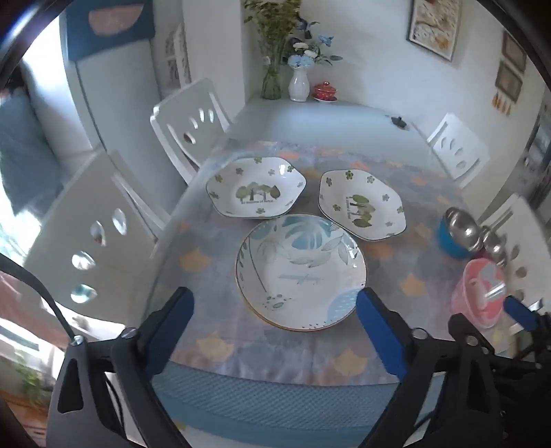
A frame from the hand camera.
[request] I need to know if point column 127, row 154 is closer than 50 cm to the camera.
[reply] no
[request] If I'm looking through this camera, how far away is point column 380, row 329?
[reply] 0.075 m or so.
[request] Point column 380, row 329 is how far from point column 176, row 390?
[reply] About 0.285 m.
